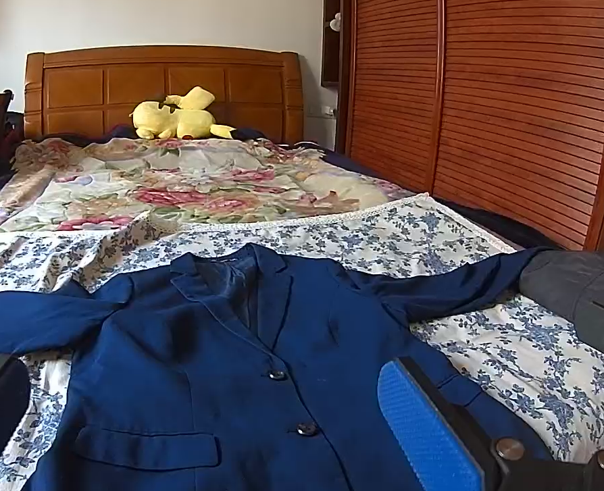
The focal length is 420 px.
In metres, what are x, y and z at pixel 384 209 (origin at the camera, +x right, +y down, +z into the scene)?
(0.219, -0.093, 1.074)

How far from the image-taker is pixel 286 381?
0.455 m

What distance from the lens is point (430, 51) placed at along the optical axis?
1315mm

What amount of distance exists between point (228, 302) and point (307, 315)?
120mm

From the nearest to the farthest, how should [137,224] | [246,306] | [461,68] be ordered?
1. [246,306]
2. [137,224]
3. [461,68]

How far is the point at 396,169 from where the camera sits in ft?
5.305

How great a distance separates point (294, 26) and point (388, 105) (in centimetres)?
87.8

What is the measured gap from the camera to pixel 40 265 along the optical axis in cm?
65.0

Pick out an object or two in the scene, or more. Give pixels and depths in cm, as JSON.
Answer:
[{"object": "yellow plush toy", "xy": [183, 115], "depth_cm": 177.9}, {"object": "navy blazer", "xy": [210, 433], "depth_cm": 35.0}, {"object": "blue-flowered sheet", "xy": [548, 365], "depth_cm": 50.2}]

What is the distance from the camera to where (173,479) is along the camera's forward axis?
0.288m

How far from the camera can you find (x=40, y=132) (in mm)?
1645

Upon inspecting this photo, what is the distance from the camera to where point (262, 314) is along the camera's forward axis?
60.9cm

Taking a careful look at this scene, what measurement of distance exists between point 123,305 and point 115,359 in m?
0.114

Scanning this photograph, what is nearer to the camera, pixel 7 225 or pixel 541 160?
pixel 7 225

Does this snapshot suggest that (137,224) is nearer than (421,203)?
Yes

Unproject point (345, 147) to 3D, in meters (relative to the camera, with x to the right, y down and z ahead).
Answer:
(0.220, -0.464, 1.960)

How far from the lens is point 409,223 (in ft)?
3.304

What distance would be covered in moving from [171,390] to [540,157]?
102.8cm
